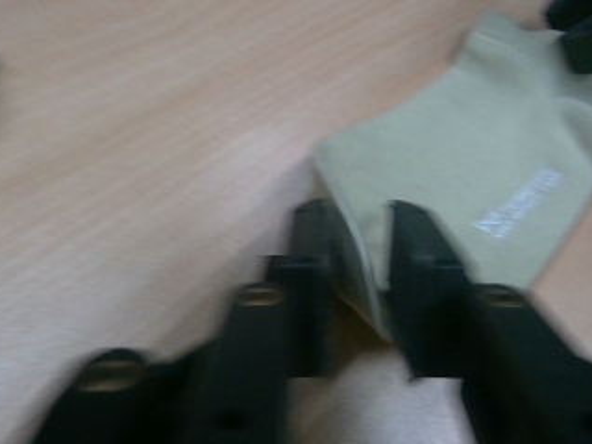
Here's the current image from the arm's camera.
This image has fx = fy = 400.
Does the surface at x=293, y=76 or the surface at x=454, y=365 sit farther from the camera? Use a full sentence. Comparing the surface at x=454, y=365 and the surface at x=293, y=76, the more distant object is the surface at x=293, y=76.
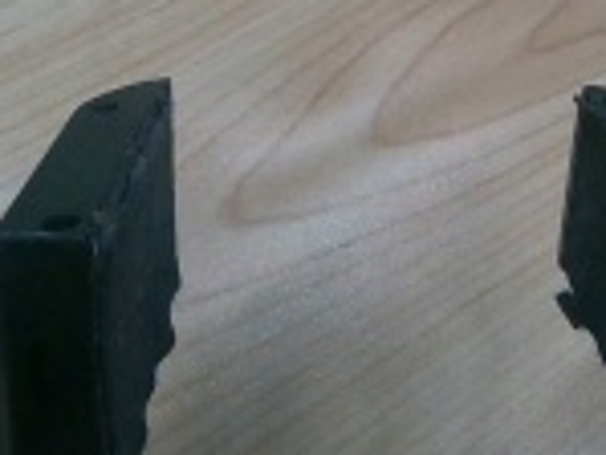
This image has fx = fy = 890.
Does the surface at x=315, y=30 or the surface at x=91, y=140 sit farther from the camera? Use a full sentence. Comparing the surface at x=91, y=140 and the surface at x=315, y=30, the more distant object is the surface at x=315, y=30.
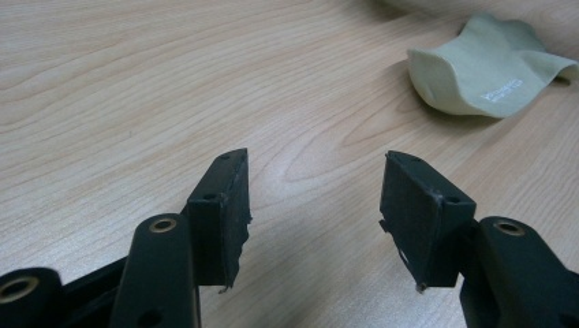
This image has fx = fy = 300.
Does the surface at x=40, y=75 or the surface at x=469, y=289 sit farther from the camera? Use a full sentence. Comparing the surface at x=469, y=289 and the surface at x=40, y=75, the more distant object is the surface at x=40, y=75.
